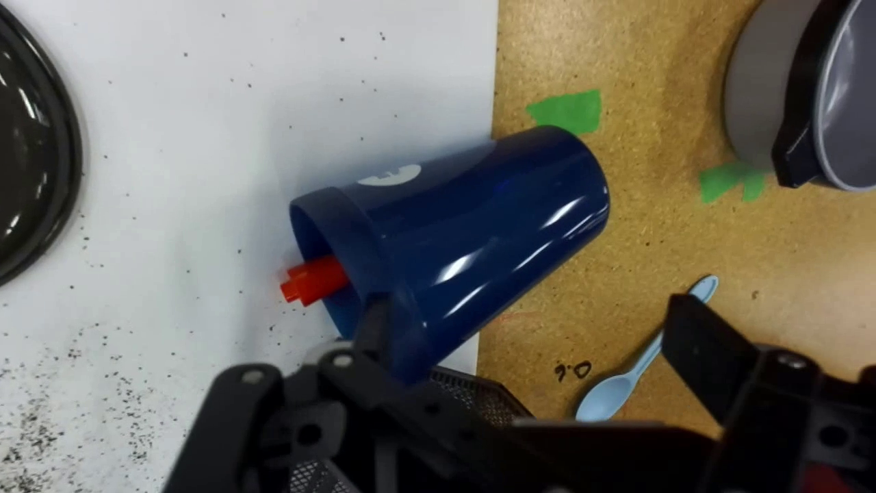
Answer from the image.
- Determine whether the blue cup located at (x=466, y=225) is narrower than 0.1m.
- yes
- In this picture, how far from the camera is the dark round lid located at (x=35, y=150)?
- around 16.6cm
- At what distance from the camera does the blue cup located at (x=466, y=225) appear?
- around 17.8cm
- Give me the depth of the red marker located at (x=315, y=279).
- around 19.9cm
